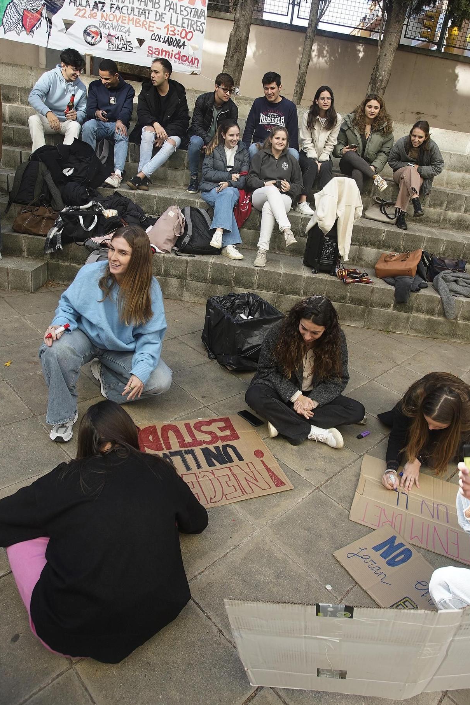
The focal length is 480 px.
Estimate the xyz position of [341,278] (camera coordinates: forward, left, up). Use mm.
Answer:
(5271, -1181, 817)

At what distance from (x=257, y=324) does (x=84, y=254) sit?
2.31 meters

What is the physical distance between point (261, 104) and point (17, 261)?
3852 millimetres

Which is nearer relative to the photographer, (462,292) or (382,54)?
(462,292)

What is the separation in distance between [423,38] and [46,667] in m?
12.8

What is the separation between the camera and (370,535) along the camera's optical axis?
8.35 feet

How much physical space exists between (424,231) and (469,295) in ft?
4.76

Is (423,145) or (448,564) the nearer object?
(448,564)

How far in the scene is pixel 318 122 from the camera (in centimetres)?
640

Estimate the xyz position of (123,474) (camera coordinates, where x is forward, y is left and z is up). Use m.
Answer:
(1.75, 0.41, -0.45)

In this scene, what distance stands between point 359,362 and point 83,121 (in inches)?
184

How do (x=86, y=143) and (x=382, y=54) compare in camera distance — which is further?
(x=382, y=54)

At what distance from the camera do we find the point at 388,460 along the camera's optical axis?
3019mm

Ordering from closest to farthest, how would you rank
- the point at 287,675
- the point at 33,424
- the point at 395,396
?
the point at 287,675
the point at 33,424
the point at 395,396

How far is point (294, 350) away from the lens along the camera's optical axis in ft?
10.6

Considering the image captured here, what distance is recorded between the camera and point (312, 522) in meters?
2.63

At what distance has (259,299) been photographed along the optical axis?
424 cm

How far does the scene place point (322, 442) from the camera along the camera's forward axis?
3314 mm

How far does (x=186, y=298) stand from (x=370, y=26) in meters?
8.93

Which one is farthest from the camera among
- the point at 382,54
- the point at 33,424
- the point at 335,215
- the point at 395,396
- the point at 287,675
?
the point at 382,54

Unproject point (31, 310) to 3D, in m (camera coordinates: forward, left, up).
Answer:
(4.59, 1.94, 0.40)

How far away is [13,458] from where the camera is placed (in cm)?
275

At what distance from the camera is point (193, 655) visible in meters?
1.89
